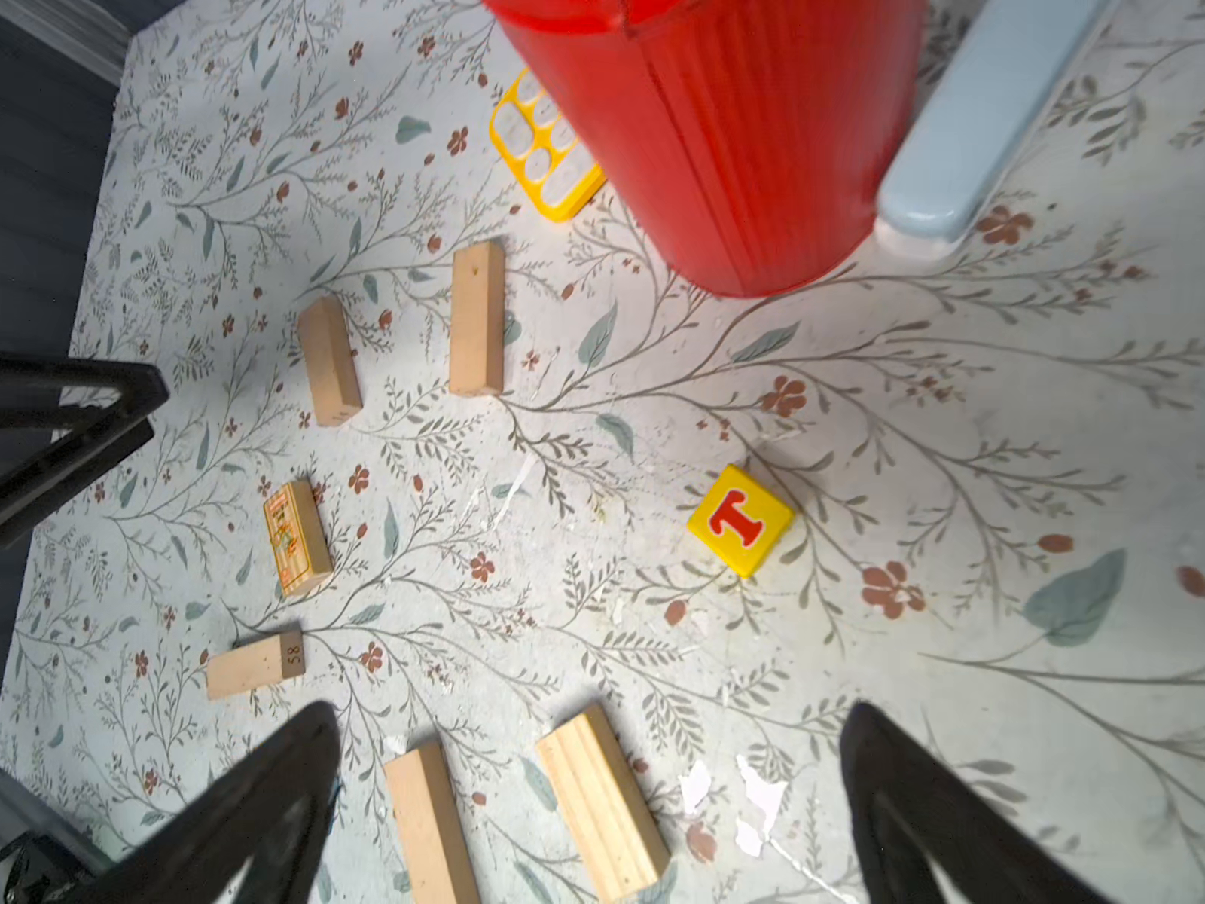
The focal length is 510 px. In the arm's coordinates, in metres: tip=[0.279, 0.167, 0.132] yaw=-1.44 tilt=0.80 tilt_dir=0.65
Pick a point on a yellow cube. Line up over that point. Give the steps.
Yellow cube: pixel (741, 522)
Going straight down, the gripper lands at: (725, 636)
Error right in the picture: about 0.012 m
Error up in the picture: about 0.041 m
Picture right, in the arm's axes = (cos(yaw), sin(yaw)) = (cos(-1.44), sin(-1.44)) = (0.130, -0.991)
Picture up, in the arm's axes = (-sin(yaw), cos(yaw)) = (0.991, 0.130)
Move = error right * picture right + error up * picture up = 0.012 * (0.130, -0.991) + 0.041 * (0.991, 0.130) = (0.042, -0.007) m
Target = tip + move = (0.279, 0.167) + (0.042, -0.007) = (0.321, 0.160) m
Length of the move = sqrt(0.042^2 + (-0.007)^2) = 0.043 m
Lined up already (within 0.02 m)? 0.043 >= 0.02, so no
